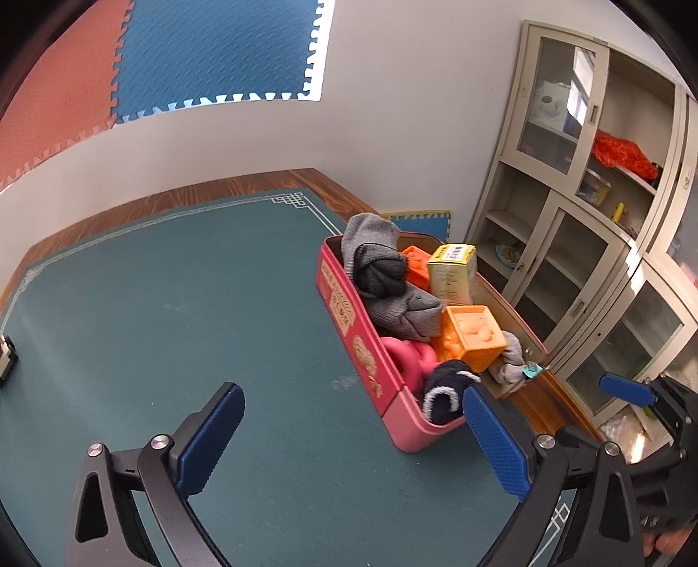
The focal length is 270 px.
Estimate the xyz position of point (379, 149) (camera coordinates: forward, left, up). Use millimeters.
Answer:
(812, -91, 544)

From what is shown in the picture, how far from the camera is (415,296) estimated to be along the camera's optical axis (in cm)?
25.2

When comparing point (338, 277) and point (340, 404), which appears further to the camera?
point (338, 277)

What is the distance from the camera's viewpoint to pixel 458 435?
0.710ft

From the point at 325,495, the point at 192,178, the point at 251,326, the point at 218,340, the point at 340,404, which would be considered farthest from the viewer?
the point at 192,178

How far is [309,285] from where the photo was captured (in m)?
0.341

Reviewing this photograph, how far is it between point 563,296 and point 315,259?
1530 mm

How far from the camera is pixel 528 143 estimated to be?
91.4cm

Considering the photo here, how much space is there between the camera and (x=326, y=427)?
21.1 cm

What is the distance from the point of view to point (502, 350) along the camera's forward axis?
0.773 ft

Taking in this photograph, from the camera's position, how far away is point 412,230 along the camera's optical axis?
1.124m

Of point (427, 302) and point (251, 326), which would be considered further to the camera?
point (251, 326)

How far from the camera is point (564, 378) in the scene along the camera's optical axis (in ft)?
3.481

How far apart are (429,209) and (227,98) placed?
3.103 ft

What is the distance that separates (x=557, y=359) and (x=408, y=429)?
4.516 feet

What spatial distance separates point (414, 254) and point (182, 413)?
1.015ft

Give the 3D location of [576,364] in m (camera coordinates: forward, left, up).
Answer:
(0.987, -1.134, -0.291)

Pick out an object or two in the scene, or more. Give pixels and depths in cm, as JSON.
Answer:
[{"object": "grey cabinet", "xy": [580, 261], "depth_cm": 110.0}]
